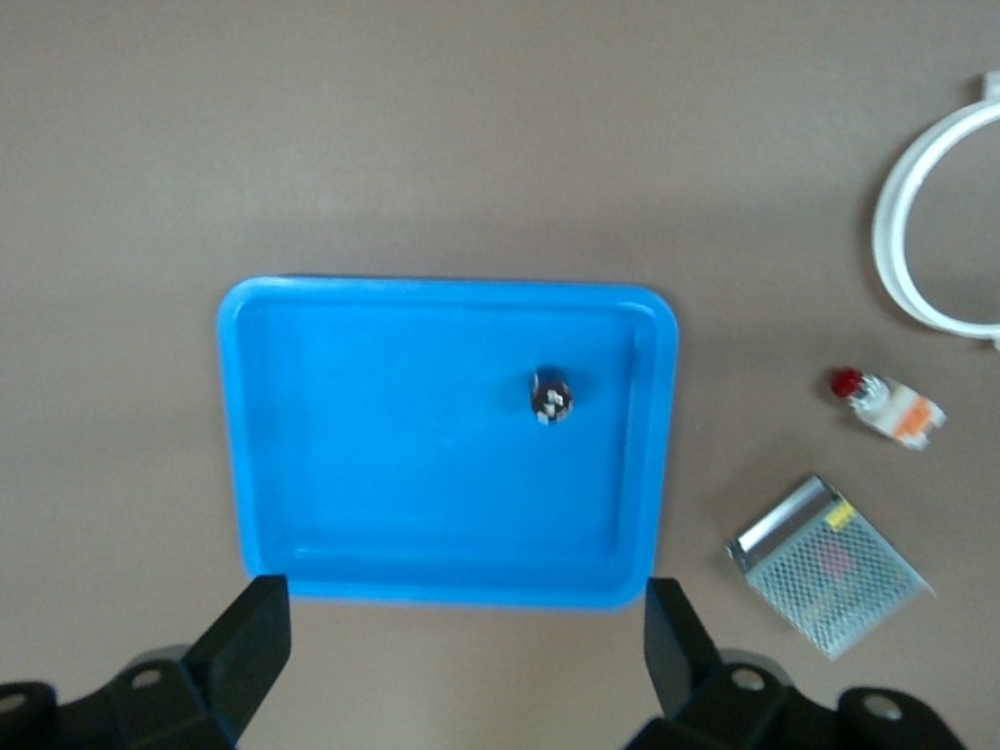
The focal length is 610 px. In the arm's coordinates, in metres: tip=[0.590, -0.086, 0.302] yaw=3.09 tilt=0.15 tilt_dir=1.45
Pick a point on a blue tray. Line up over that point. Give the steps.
Blue tray: pixel (400, 475)
Going straight down, the gripper lands at: (495, 368)
Offset right in the image ≈ -0.079 m
Offset up in the image ≈ -0.088 m
Image right, in the arm's axes = (cos(yaw), sin(yaw)) = (cos(3.09), sin(3.09)) = (-0.999, 0.052)
Image up, in the arm's axes = (-sin(yaw), cos(yaw)) = (-0.052, -0.999)
Move = offset right * image right + offset up * image up = -0.079 * (-0.999, 0.052) + (-0.088) * (-0.052, -0.999) = (0.083, 0.084) m
Target = tip + move = (0.590, -0.086) + (0.083, 0.084) = (0.673, -0.002) m
Distance to move = sqrt(0.083^2 + 0.084^2) = 0.118 m
Lined up before moving (within 0.02 m)? 0.118 >= 0.02, so no
